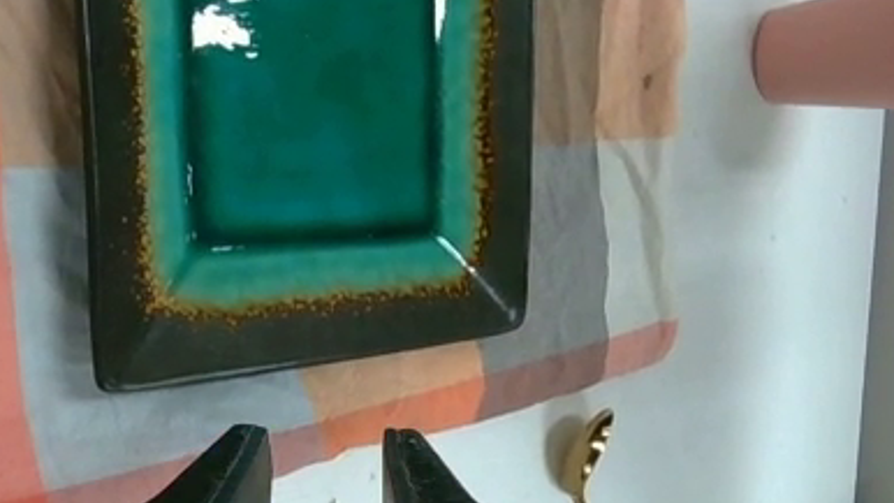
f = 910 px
In a 180-degree rotated copy of this photo, is the gripper to the left of the spoon located at 584,471?
no
To push the spoon located at 584,471 off the farther of the photo's left and right edges, which side of it do I poke, right or left?
right
